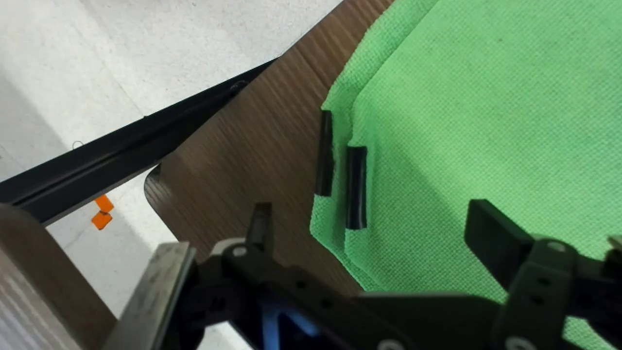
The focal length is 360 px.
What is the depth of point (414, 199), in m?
0.200
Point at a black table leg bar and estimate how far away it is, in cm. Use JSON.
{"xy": [122, 131], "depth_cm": 21.7}
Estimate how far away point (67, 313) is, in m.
0.110
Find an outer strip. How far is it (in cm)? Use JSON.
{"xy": [324, 153], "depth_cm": 20.2}
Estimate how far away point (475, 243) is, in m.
0.154
